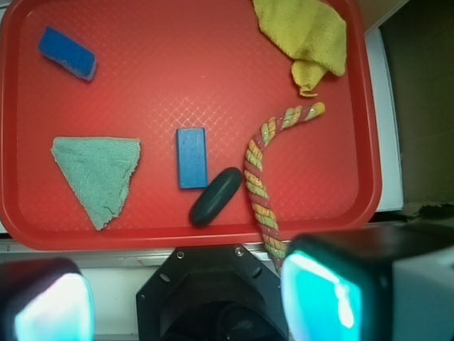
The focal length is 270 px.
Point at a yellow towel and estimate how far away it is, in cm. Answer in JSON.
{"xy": [299, 26], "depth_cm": 29.1}
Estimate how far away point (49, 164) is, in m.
0.283
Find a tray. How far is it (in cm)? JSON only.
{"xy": [187, 231], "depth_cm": 27.5}
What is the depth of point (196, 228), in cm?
27.8
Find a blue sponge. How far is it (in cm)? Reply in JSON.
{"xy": [66, 53], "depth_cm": 27.5}
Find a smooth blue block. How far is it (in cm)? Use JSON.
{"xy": [192, 157], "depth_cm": 27.7}
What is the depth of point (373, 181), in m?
0.278
